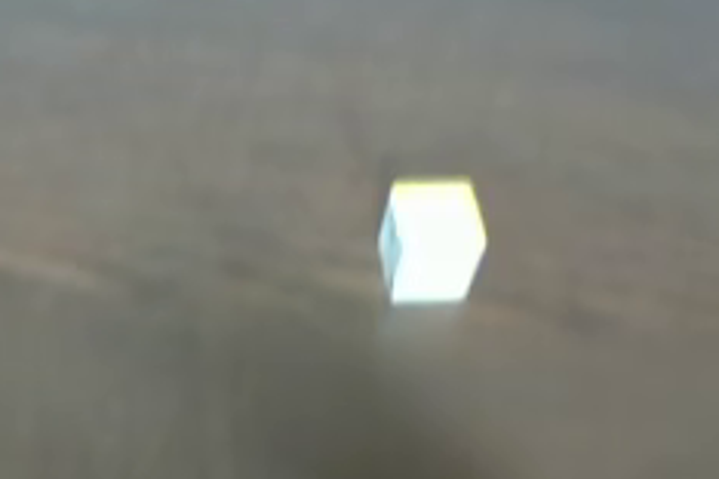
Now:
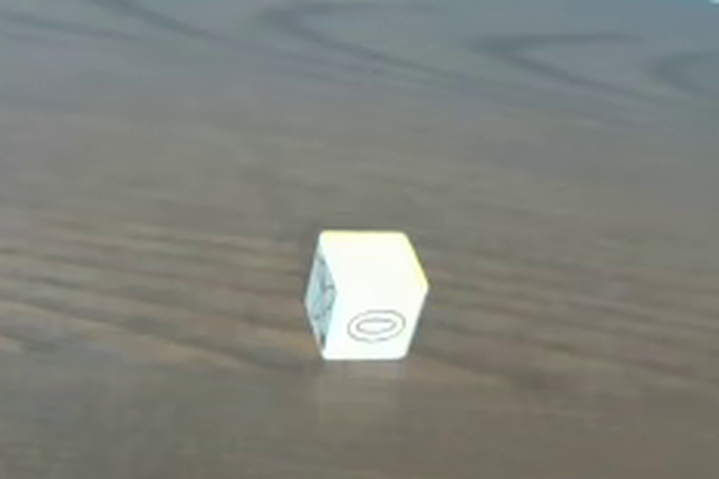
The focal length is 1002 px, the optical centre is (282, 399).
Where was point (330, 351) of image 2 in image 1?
[397, 293]
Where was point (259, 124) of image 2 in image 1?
[344, 43]
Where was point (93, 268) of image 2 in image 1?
[189, 210]
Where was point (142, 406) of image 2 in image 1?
[231, 349]
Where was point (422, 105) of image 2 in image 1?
[505, 14]
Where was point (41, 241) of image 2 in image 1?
[143, 182]
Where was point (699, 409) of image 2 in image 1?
out of view
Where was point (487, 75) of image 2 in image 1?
out of view
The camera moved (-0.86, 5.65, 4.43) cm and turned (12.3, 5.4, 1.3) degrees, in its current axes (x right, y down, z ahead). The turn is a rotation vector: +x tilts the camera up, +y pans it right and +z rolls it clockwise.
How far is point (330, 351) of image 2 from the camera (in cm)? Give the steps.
In image 1: (397, 293)
Lens distortion: small
Without the rotation = (397, 293) rotated by (-12.3, -5.4, -1.3) degrees = (302, 508)
Parallax in y = 508 - 351 = 157 px
Pixels from centre = 508 - 399 = 109 px
Depth = (focal length * move down - pixels from centre * move ahead) / parallax = (1002 * 5.65 - 109 * 4.43) / 157 = (5661.3 - 482.87) / 157 = 5178.43 / 157 = 33.0 cm
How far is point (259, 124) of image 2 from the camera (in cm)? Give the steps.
In image 1: (344, 43)
Lens distortion: small
Without the rotation = (344, 43) rotated by (-12.3, -5.4, -1.3) degrees = (243, 272)
Parallax in y = 272 - 124 = 148 px
Pixels from centre = 272 - 399 = -127 px
Depth = (focal length * move down - pixels from centre * move ahead) / parallax = (1002 * 5.65 - (-127) * 4.43) / 148 = (5661.3 - (-562.61)) / 148 = 6223.91 / 148 = 42.1 cm
